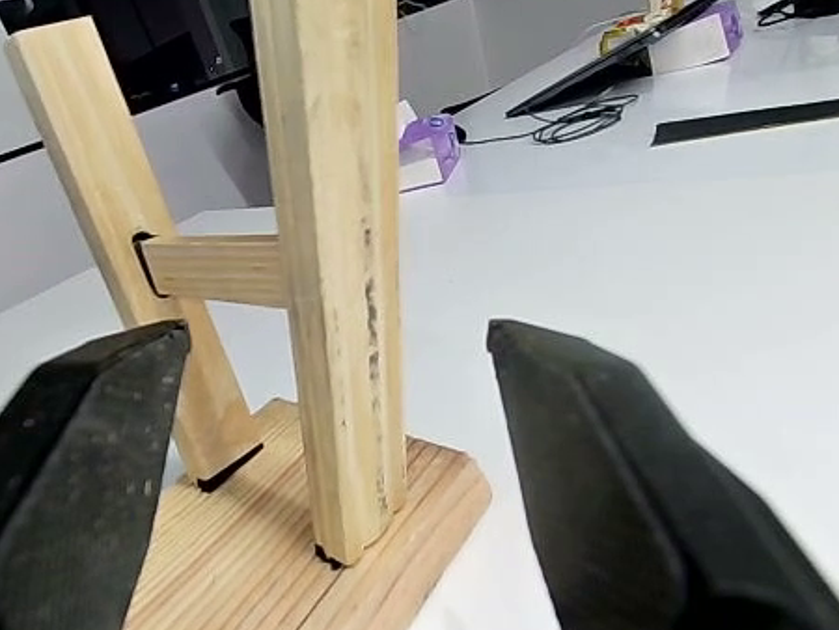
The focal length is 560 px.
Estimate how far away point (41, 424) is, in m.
0.065
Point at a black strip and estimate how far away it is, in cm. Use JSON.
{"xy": [694, 129], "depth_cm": 56.2}
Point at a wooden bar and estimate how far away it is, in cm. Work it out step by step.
Pixel: (60, 64)
Edges: (45, 26), (224, 469)
Size in pixels = sqrt((224 - 45)**2 + (469 - 26)**2) = 478 px
Real size ~ 20.8 cm
Distance from the camera = focal length * real size / size in pixels = 560 * 20.8 / 478 = 24.4 cm
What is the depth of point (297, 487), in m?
0.251
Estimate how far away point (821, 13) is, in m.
0.829
